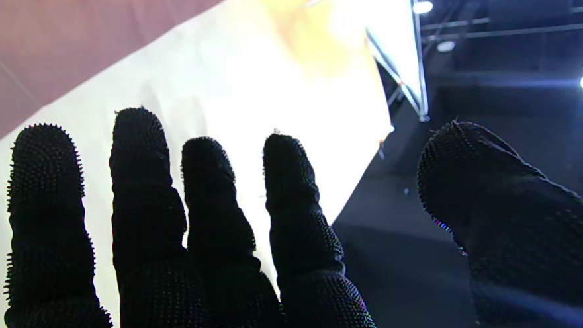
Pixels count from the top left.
Q: Need depth of the spot at pixel (102, 38) from the camera. Report lengths in feet.
A: 2.2 feet.
Q: Let me know the depth of the spot at pixel (254, 187). Report lengths in feet.
A: 3.3 feet.
Q: Judging from the image, how far is the spot at pixel (254, 187) from the spot at pixel (102, 38)? Report lengths in feet.
A: 1.7 feet.
Q: How far does the spot at pixel (477, 40) lie from the point of view of this shot? Report lengths in feet.
A: 12.8 feet.
Q: Which one's further back, the spot at pixel (575, 53) or the spot at pixel (431, 273)?
A: The spot at pixel (575, 53).
Q: Now find how far the spot at pixel (575, 53) is from the spot at pixel (311, 77). Report lengths in feet.
A: 10.7 feet.
Q: Any idea how far the spot at pixel (431, 273) is from the spot at pixel (489, 45)? Report lengths in feet.
A: 8.2 feet.
